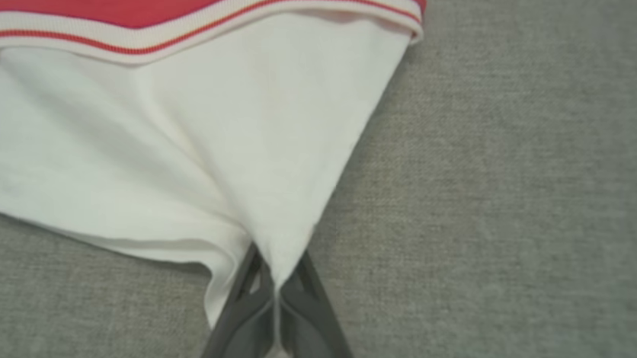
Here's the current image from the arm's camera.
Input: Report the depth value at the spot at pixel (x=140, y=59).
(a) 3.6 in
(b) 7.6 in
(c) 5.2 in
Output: c
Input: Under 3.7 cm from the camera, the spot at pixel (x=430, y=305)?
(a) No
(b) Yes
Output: a
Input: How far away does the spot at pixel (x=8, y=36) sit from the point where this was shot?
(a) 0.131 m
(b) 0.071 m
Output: a
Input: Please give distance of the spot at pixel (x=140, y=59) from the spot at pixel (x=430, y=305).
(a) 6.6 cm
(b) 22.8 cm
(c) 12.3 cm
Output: c
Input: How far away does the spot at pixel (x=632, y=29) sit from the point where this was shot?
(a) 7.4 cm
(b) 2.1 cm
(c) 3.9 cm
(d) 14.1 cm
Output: d
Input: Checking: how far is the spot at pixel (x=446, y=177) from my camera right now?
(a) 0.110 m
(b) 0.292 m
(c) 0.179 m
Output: a
